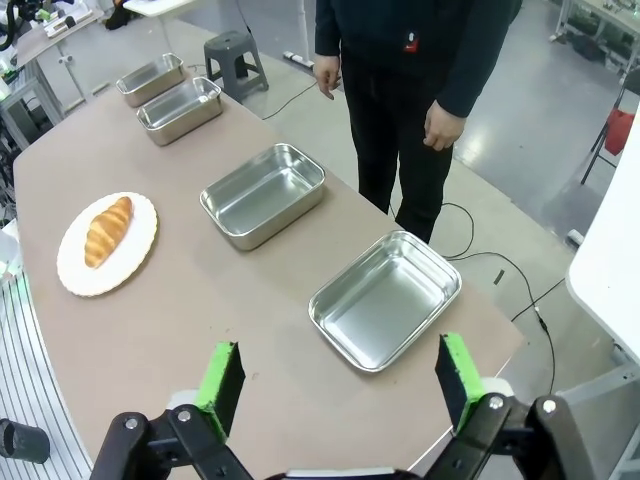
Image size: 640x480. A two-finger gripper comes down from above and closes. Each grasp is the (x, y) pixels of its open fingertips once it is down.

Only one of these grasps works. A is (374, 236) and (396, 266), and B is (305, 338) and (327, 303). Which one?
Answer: A

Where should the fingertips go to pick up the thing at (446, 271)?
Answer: [[420, 313], [443, 331]]

